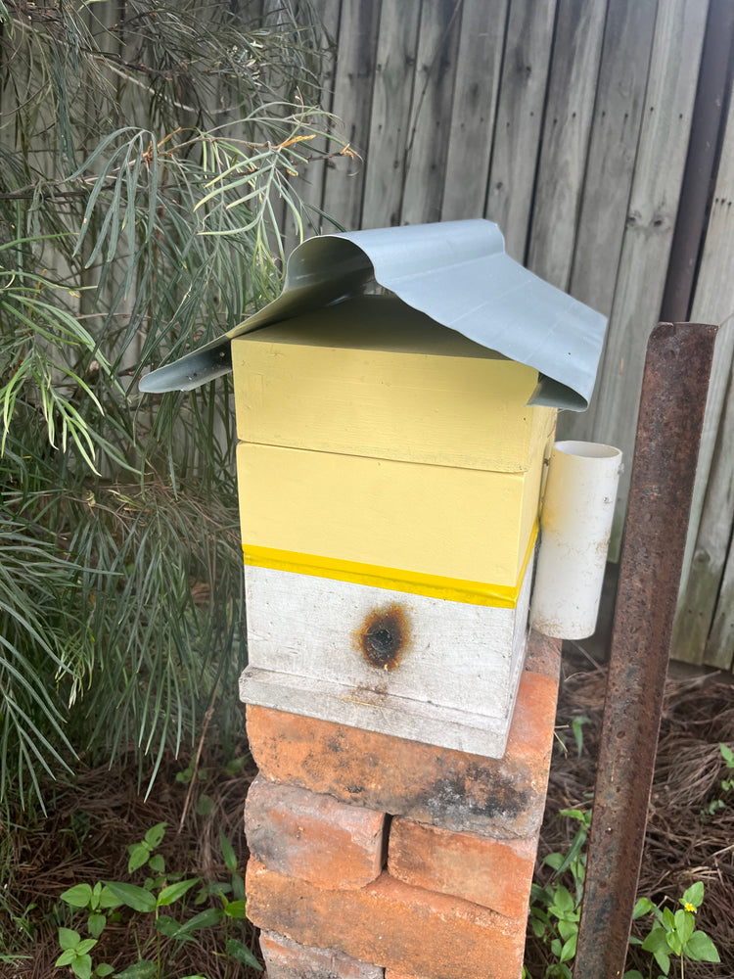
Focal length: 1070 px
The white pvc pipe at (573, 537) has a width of 2 inches.
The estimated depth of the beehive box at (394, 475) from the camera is 29 inches.
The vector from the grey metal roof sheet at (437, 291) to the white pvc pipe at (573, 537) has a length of 10 inches.
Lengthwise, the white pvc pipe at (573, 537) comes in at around 6 inches.
